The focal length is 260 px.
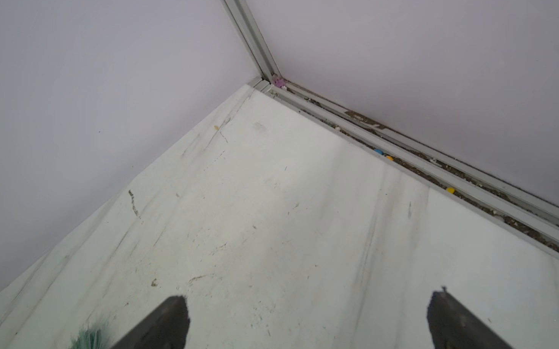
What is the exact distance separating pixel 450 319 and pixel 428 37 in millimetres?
228

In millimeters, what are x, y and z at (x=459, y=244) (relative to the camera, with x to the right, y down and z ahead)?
(154, 56, 208)

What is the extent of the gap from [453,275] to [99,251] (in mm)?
455

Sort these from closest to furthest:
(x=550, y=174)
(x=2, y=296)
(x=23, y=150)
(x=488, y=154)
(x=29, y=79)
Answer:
(x=550, y=174)
(x=488, y=154)
(x=29, y=79)
(x=23, y=150)
(x=2, y=296)

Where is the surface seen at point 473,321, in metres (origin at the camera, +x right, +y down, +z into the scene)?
(0.057, 0.040, 0.072)

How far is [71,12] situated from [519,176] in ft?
1.908

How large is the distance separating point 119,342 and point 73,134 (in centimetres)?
46.5

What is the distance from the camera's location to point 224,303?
277mm

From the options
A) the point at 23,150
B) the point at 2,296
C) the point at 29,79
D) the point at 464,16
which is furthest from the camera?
the point at 2,296

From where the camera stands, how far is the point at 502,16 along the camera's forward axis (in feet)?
0.532

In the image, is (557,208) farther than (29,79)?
No

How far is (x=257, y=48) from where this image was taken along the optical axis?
0.503 meters

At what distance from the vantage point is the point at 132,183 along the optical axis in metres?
0.480

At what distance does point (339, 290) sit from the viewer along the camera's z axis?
233 mm

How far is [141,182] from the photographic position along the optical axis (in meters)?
0.468

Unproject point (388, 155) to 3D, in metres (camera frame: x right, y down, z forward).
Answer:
(0.140, -0.023, 0.315)

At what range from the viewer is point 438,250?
0.698 feet

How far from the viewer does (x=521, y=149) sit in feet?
0.713

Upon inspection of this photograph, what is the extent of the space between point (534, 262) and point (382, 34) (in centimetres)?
23.3

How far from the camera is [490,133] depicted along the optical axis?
233 mm

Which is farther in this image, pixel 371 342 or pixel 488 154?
pixel 488 154

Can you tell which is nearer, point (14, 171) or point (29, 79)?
point (29, 79)

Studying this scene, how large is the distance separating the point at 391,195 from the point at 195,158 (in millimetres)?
317
